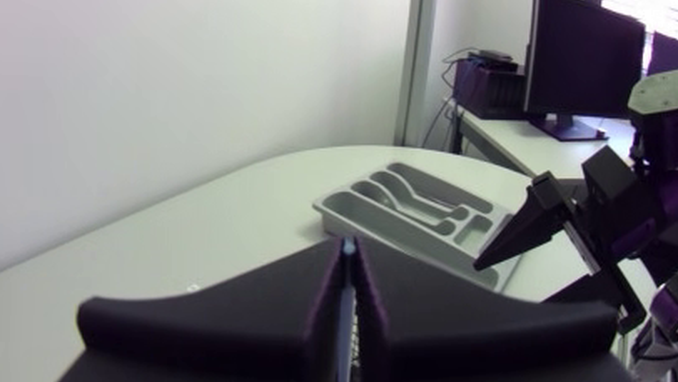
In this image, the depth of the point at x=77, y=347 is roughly 40.3 cm.
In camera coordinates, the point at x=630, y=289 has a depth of 20.0 cm.
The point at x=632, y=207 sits 20.3 cm from the camera.
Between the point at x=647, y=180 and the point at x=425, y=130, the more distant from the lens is the point at x=425, y=130.
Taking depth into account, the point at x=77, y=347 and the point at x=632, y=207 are 63.3 cm apart.
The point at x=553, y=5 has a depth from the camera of 103.6 cm.
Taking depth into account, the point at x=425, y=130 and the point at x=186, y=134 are 112.7 cm apart.
